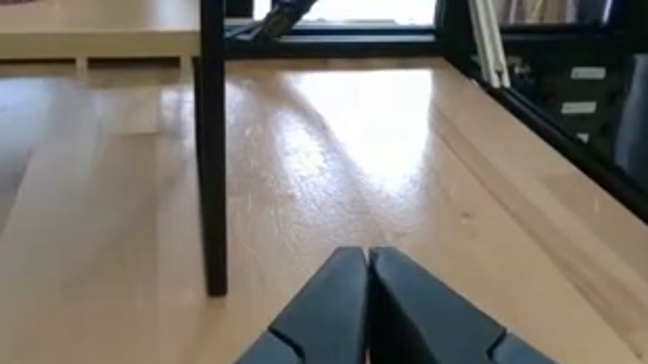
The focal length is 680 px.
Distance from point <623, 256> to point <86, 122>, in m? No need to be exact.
0.43 m

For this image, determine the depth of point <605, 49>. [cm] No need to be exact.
84 cm

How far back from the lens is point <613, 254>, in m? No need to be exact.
0.44 m

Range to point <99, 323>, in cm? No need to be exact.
35 cm

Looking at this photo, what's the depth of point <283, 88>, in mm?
681 mm

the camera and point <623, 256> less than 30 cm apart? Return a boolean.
false

